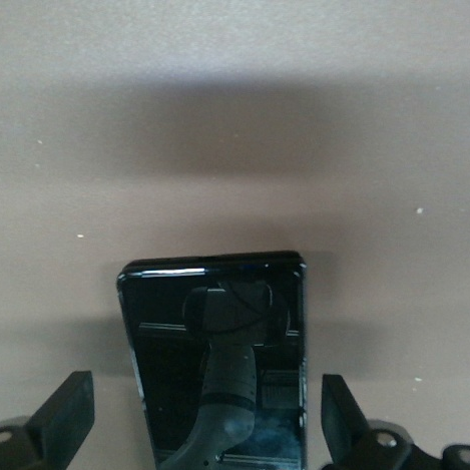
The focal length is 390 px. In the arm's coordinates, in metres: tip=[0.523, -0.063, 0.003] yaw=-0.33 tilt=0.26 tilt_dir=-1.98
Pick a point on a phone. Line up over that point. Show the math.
Phone: pixel (217, 357)
Going straight down, the gripper lands at: (211, 383)
Offset right in the image: about 0.003 m
Offset up in the image: about 0.016 m
Image right, in the arm's axes = (cos(yaw), sin(yaw)) = (cos(-0.33), sin(-0.33)) = (0.946, -0.324)
Image up, in the arm's axes = (-sin(yaw), cos(yaw)) = (0.324, 0.946)
Move = offset right * image right + offset up * image up = 0.003 * (0.946, -0.324) + 0.016 * (0.324, 0.946) = (0.008, 0.014) m
Target = tip + move = (0.523, -0.063) + (0.008, 0.014) = (0.531, -0.049) m
Length of the move = sqrt(0.008^2 + 0.014^2) = 0.016 m
Lined up already (within 0.02 m)? 0.016 < 0.02, so yes
